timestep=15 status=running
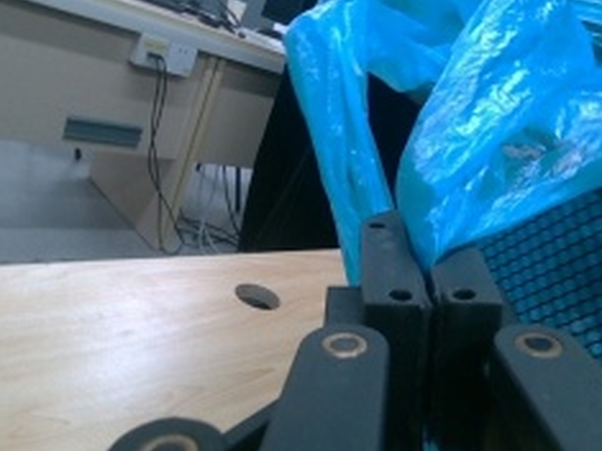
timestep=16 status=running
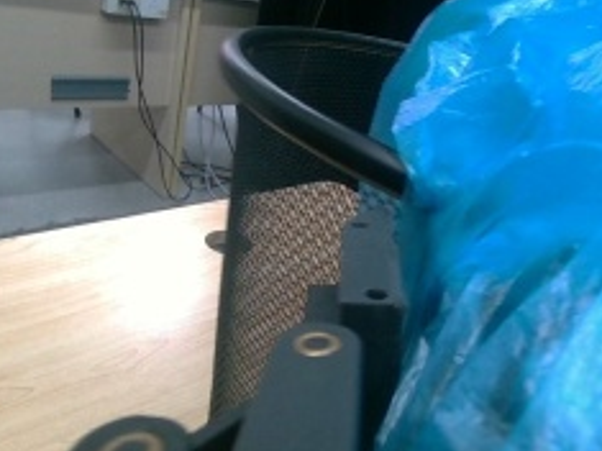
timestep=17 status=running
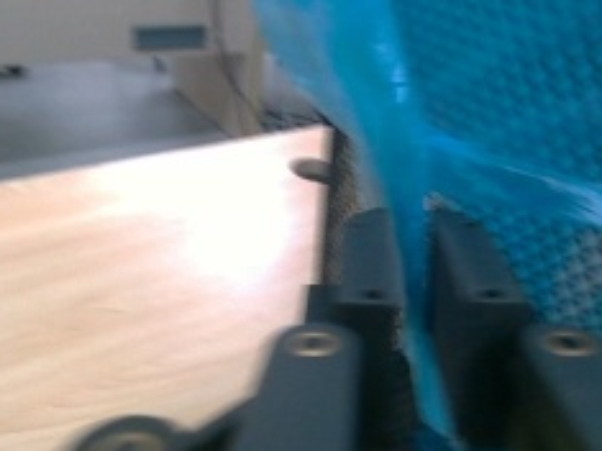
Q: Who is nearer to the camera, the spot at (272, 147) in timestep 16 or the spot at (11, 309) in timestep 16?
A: spot at (272, 147) in timestep 16
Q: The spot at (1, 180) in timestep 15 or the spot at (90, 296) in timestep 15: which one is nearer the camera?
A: spot at (90, 296) in timestep 15
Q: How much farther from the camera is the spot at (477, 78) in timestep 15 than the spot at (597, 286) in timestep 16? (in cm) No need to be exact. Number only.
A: 4
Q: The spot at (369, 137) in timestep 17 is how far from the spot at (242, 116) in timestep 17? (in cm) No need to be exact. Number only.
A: 173
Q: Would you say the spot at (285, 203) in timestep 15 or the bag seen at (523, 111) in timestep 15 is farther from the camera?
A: spot at (285, 203) in timestep 15
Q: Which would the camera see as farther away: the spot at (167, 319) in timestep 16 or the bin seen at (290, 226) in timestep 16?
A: spot at (167, 319) in timestep 16
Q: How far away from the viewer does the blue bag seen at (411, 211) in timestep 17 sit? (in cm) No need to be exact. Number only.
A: 10
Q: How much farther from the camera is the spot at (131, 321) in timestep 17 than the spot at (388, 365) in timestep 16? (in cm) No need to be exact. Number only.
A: 28
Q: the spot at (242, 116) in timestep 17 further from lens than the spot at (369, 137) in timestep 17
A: Yep
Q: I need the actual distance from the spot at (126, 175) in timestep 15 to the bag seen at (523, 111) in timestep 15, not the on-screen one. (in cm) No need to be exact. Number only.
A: 192
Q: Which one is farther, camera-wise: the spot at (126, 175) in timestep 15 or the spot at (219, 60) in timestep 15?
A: spot at (126, 175) in timestep 15
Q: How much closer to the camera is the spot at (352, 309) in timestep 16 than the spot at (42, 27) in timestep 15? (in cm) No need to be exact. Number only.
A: 127
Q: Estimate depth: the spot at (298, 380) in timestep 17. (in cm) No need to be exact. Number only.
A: 6
